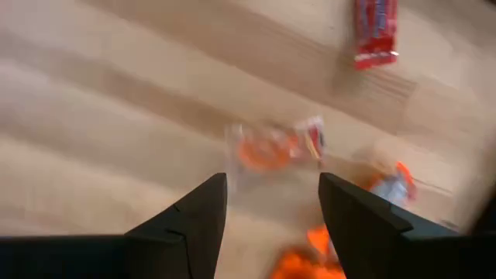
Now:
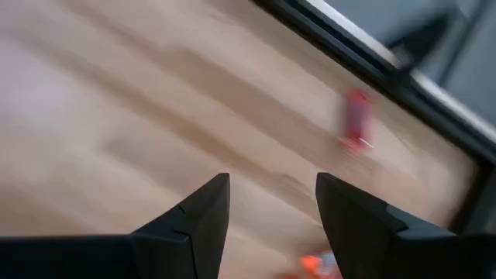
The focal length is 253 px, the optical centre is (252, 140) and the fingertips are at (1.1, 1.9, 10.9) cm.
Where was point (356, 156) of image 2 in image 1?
[380, 78]
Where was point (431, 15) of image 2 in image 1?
out of view
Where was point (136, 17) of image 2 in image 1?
out of view
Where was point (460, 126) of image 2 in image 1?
out of view
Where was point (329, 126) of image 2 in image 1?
[338, 38]
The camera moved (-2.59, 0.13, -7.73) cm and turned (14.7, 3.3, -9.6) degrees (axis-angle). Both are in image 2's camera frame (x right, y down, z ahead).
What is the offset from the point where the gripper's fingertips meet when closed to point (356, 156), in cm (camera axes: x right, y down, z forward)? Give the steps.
Same point in image 1: (380, 78)
Lens distortion: small
Without the rotation = (380, 78) rotated by (-14.7, -3.3, 9.6) degrees = (363, 164)
Shift in y = 164 - 156 = 8 px, too small to triangulate
Estimated depth ~ 25.3 cm
Right of the camera = (x - centre x) * depth / focal length = (356 - 252) * 25.3 / 253 = 10.4 cm
Down from the camera = (y - centre y) * depth / focal length = (156 - 140) * 25.3 / 253 = 1.6 cm
Offset = (right, down, depth) - fingertips = (10.4, 1.6, 25.3) - (1.1, 1.9, 10.9) = (9.3, -0.3, 14.4) cm
Between the fingers? no
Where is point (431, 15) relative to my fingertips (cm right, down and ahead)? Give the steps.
Same point in image 1: out of view, so can't triangulate
Estimated depth ~ 24.1 cm
Right of the camera ~ 17.3 cm
Down from the camera ~ -12.1 cm
Offset = (right, down, depth) - fingertips = (17.3, -12.1, 24.1) - (1.1, 1.9, 10.9) = (16.2, -14.0, 13.2) cm
Between the fingers? no
